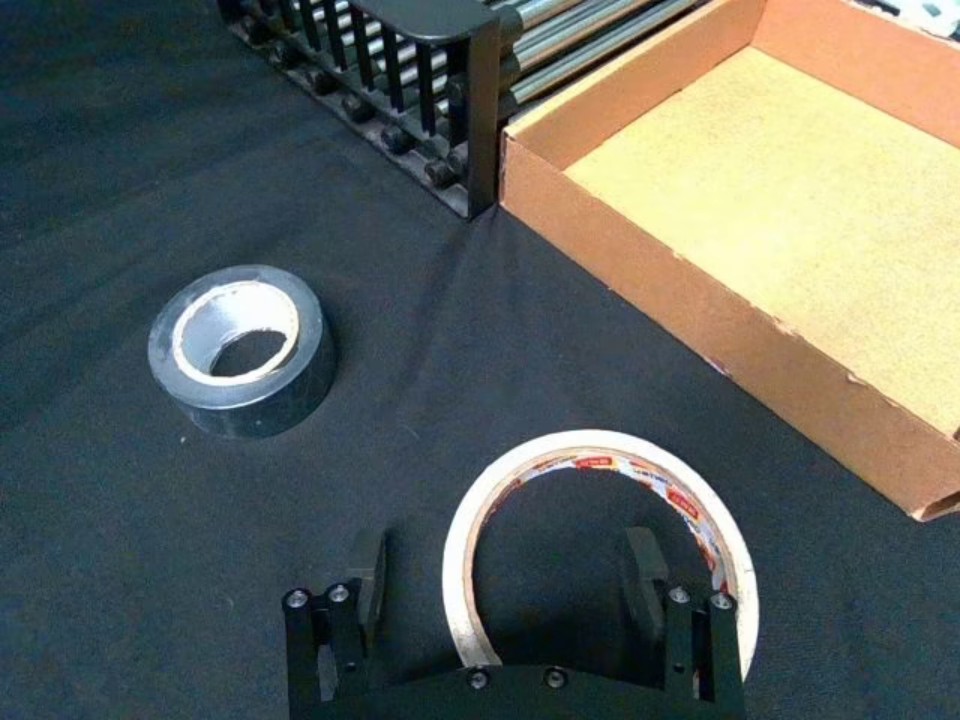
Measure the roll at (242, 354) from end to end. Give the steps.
Actual span ≈ 5.5 cm
Opposite edges: (167, 392), (323, 314)
Apparent span = √((323 - 167)² + (392 - 314)²) = 174 px
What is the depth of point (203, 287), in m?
0.208
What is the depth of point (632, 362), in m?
0.221
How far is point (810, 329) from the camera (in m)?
0.231
